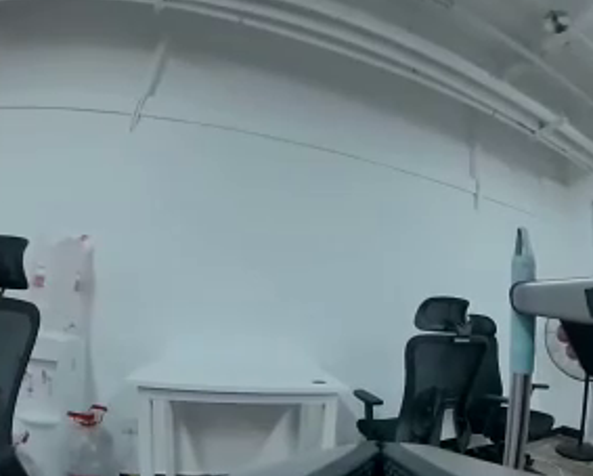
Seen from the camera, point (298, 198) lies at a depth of 1.91 m.
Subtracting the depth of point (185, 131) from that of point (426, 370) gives -0.64 m.
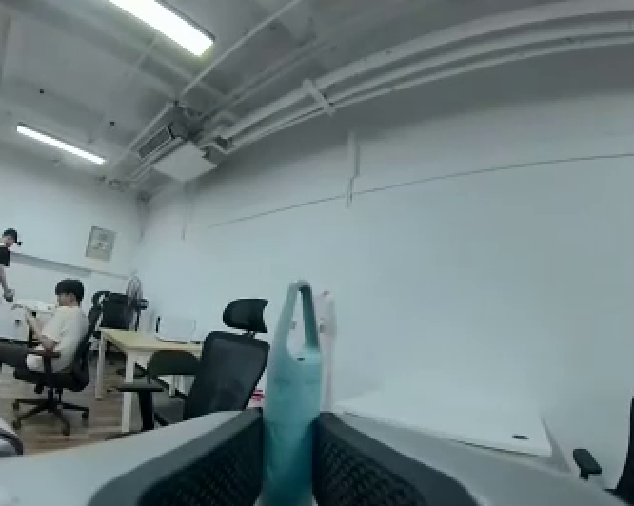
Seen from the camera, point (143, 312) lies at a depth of 3.74 m.
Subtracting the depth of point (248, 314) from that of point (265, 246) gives 1.16 m.
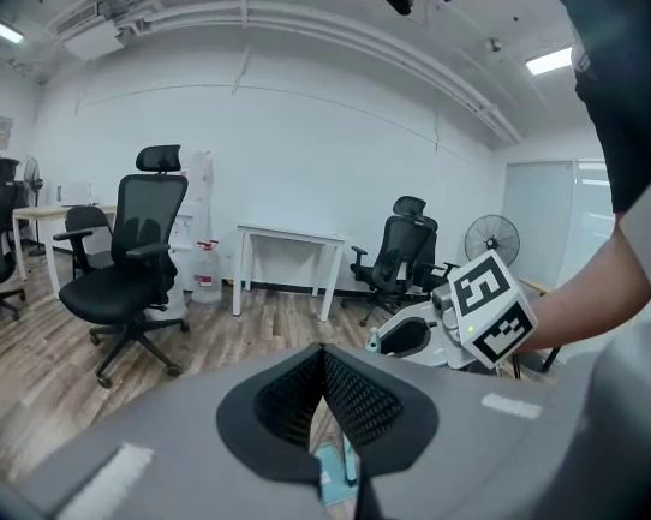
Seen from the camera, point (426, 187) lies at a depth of 1.95 m.
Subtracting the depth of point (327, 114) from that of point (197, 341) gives -0.58 m.
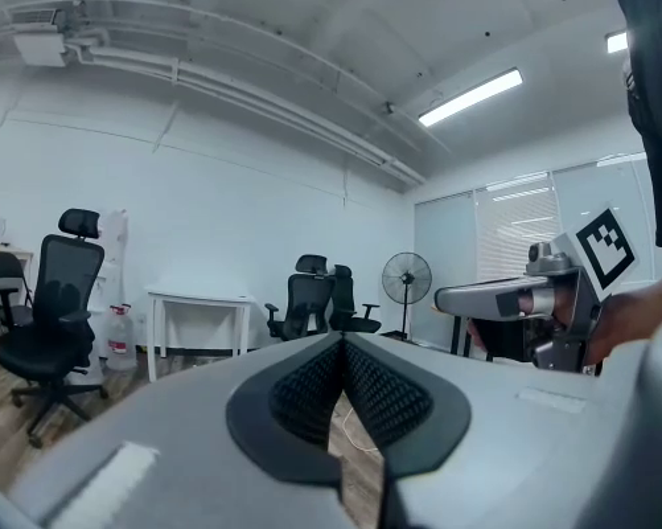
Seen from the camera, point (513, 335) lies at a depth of 0.15 m.
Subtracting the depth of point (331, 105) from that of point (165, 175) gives -0.81 m.
